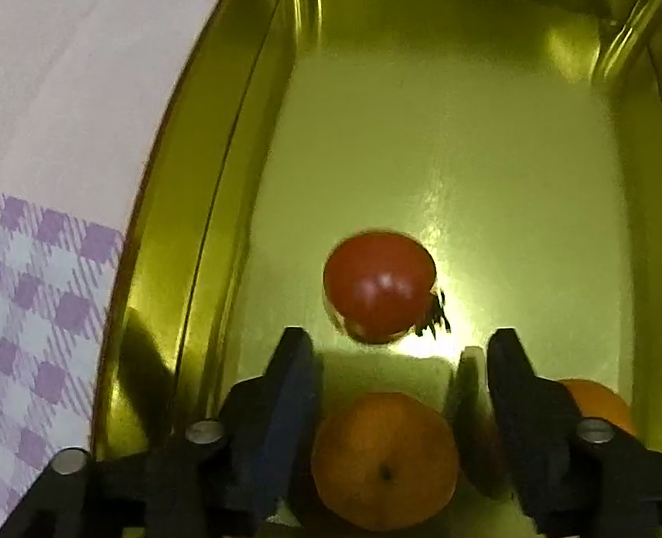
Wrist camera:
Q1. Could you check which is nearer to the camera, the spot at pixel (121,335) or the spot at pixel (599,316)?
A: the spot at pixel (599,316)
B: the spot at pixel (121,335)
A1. B: the spot at pixel (121,335)

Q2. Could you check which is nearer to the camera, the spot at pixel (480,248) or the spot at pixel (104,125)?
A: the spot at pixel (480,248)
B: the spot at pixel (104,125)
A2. A: the spot at pixel (480,248)

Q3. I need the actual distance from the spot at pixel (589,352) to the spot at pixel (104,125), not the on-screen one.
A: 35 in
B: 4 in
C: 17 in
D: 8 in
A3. D: 8 in

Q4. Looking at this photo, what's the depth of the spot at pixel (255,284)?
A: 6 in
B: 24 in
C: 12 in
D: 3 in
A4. A: 6 in

